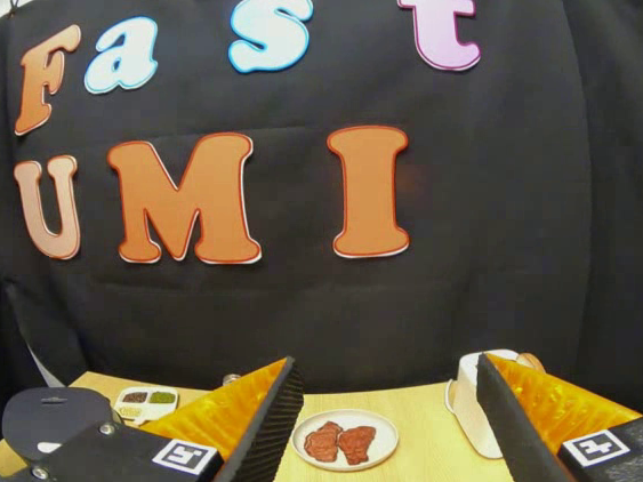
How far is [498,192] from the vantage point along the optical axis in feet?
2.408

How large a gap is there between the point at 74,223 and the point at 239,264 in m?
0.476

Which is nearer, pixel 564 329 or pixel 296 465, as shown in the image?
pixel 296 465

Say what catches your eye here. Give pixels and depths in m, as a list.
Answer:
- divided tray [147, 403]: 0.746 m
- holder [472, 415]: 0.541 m
- white plate [345, 440]: 0.606 m

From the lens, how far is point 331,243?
772 mm

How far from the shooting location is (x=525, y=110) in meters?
0.691

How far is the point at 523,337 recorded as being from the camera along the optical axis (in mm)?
804

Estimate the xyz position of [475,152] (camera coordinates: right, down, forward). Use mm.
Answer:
(326, -210, 715)

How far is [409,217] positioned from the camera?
0.749 meters

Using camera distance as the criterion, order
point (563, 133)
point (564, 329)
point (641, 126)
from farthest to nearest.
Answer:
point (564, 329) → point (563, 133) → point (641, 126)

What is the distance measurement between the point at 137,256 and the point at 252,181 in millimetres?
355

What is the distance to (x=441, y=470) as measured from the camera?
490 millimetres

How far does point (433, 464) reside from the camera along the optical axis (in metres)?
0.510

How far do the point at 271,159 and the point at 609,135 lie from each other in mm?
785

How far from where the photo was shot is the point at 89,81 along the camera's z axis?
27.97 inches

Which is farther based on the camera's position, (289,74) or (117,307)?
(117,307)

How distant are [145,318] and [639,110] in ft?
4.237

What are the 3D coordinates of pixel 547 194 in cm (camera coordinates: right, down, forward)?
(51.6, -11.0, 72.7)
